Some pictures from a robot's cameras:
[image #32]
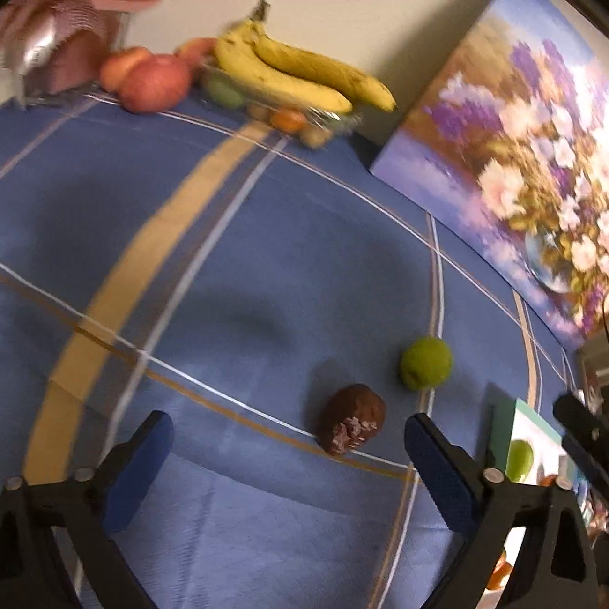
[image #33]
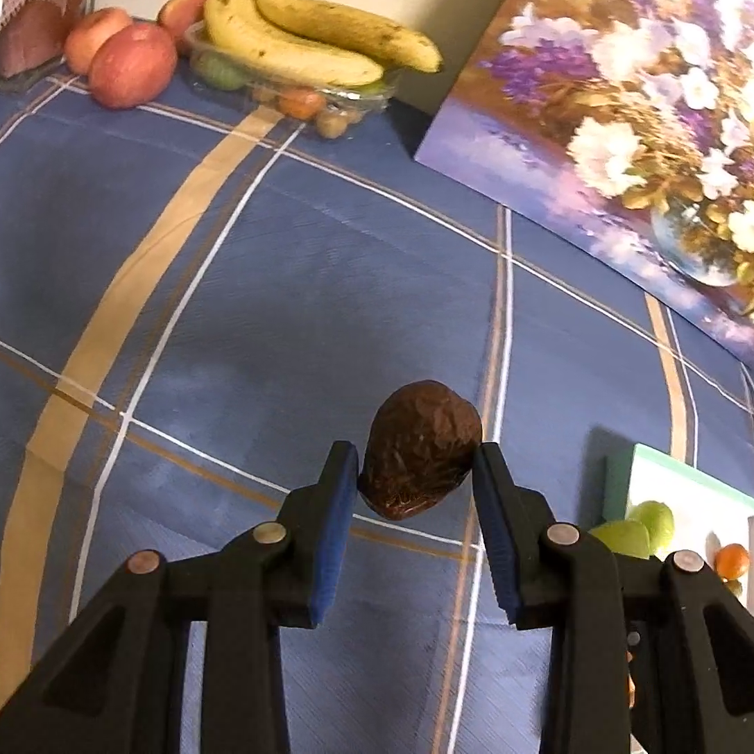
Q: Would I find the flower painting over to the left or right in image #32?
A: right
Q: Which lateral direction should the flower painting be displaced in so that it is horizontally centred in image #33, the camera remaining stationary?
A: left
